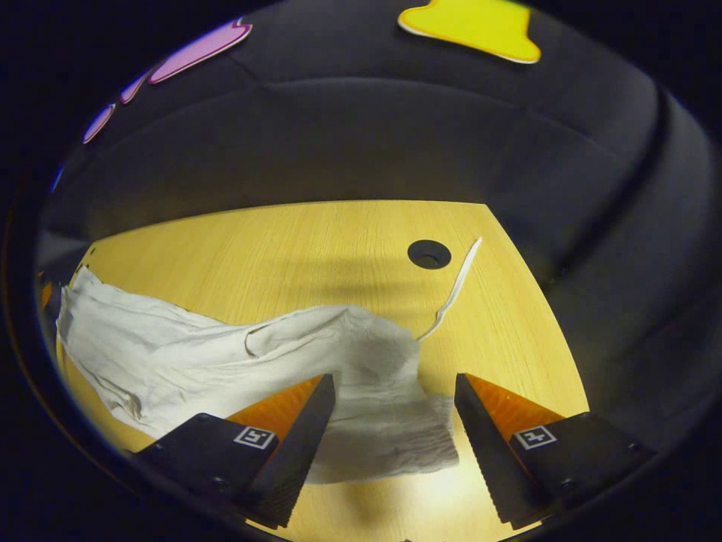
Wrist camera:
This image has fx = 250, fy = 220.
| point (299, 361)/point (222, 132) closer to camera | point (299, 361) |
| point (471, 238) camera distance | 323 mm |
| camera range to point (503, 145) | 267 mm |
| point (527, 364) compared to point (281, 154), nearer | point (527, 364) |
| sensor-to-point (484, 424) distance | 77 mm |
